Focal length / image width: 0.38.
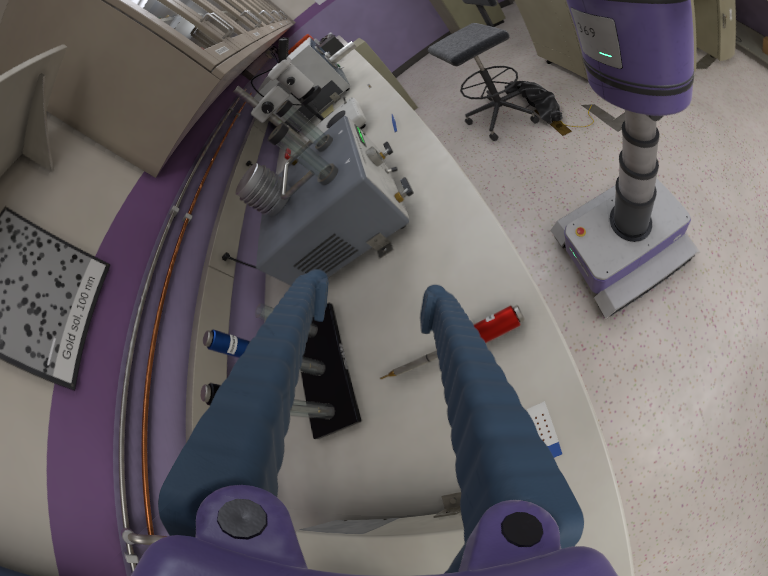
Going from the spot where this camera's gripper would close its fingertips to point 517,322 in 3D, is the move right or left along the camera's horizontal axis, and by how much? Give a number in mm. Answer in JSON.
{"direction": "right", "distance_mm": 186}

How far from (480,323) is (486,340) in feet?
0.08

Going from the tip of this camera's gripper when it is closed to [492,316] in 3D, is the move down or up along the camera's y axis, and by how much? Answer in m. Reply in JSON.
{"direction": "down", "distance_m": 0.025}

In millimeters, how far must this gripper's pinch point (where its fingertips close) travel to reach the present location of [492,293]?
207

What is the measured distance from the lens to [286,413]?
10.2 centimetres

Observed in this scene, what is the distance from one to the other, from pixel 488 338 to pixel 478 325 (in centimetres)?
2.3

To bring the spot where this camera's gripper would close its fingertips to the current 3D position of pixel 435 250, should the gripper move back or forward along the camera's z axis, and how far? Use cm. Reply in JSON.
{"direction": "forward", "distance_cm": 20.6}

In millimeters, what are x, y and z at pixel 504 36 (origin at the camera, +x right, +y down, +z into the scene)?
(678, -1415, 1096)

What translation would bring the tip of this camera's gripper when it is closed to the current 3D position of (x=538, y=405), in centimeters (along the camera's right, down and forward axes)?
(20.8, 13.8, 1.3)

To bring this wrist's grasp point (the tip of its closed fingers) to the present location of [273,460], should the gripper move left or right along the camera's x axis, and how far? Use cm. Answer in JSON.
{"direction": "left", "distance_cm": 2.2}

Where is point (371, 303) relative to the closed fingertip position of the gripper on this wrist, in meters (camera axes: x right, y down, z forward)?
(-0.014, 0.016, 0.249)

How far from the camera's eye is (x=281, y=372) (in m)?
0.10

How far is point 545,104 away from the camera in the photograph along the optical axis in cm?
147.4

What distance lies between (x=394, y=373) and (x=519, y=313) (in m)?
0.21

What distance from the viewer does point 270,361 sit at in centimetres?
10.6

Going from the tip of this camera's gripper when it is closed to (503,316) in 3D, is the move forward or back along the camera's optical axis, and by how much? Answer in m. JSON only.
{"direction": "forward", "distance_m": 0.059}

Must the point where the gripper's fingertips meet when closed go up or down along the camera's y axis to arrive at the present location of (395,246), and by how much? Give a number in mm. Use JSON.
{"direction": "up", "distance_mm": 95}

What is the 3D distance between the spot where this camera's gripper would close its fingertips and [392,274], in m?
0.25

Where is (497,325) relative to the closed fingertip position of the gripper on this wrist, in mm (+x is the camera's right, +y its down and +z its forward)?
(160, 37, 61)

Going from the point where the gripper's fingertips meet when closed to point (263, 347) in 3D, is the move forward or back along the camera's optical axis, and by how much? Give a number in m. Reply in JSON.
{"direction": "back", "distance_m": 0.186}
